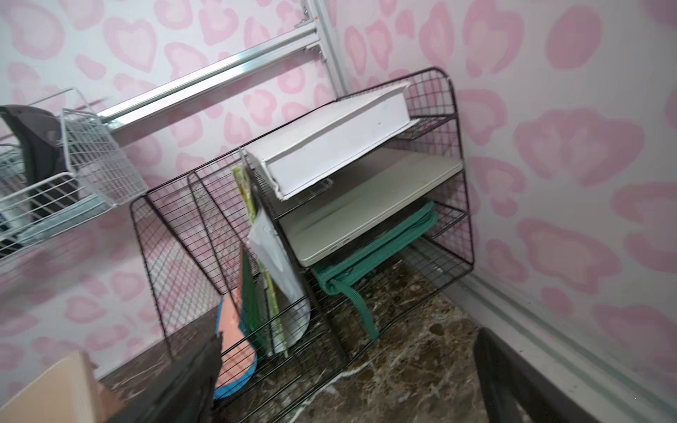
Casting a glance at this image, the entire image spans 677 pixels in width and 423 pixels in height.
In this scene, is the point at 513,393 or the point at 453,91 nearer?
the point at 513,393

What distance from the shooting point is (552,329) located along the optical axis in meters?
0.260

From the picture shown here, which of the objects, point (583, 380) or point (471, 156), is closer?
point (583, 380)

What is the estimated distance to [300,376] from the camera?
0.312 m

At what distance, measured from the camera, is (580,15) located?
167 mm

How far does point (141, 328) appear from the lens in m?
0.515

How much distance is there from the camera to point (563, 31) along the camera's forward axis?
178 millimetres

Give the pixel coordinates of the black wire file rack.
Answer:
(454, 153)

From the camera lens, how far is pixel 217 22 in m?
0.422

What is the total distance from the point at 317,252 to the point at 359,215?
0.062 meters

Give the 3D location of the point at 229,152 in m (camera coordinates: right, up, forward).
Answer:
(-0.209, 0.110, 0.465)

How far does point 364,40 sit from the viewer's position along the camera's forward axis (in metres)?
0.388

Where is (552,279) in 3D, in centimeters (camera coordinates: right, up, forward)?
(25.4, -7.3, 27.7)

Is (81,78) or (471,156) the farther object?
(81,78)

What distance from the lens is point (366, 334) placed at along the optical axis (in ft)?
1.068

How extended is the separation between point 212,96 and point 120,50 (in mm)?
141

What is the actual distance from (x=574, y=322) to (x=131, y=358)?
2.536 ft

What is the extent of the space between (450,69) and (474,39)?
0.127 ft

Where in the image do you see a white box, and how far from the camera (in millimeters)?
(330,146), 239 millimeters
